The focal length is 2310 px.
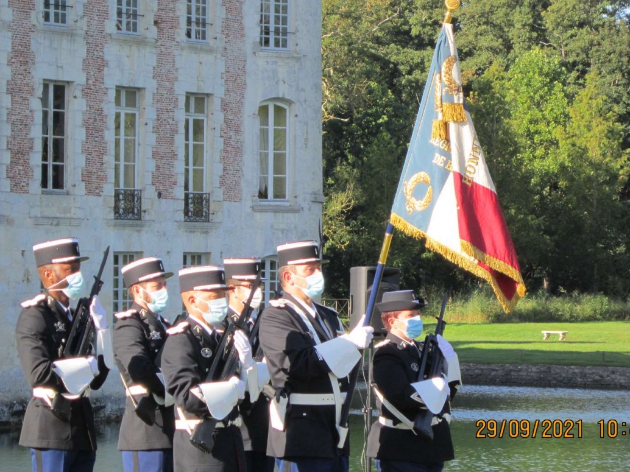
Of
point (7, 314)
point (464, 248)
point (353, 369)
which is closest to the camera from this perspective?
point (353, 369)

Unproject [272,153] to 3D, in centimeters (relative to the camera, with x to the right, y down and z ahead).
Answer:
(-106, -206, 5773)

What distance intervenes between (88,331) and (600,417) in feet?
121

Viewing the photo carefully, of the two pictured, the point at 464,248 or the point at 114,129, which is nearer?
the point at 464,248

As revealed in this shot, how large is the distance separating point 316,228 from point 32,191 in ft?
31.6

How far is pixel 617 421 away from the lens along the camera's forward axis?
5092 cm

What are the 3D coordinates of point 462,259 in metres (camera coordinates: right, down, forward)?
(1.43, 0.22, 22.31)

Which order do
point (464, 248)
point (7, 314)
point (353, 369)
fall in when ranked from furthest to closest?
1. point (7, 314)
2. point (464, 248)
3. point (353, 369)

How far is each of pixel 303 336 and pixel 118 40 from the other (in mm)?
37176

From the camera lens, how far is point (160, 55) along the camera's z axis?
54412 millimetres

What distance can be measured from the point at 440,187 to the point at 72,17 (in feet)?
101

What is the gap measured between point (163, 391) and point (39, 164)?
33505 millimetres

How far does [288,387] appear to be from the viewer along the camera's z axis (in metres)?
16.9

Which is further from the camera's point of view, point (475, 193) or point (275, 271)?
point (275, 271)

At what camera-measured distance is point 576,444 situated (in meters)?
46.0

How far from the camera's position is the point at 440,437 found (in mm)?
18232

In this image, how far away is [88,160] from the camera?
5265 cm

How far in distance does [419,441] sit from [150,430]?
210cm

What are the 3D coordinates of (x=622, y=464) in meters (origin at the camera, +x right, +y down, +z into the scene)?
(5.40, 4.02, 40.48)

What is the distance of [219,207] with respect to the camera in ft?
184

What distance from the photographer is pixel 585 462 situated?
41.2m

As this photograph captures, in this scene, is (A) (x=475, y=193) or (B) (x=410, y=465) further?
(A) (x=475, y=193)

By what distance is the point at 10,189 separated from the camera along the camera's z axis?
5065 cm
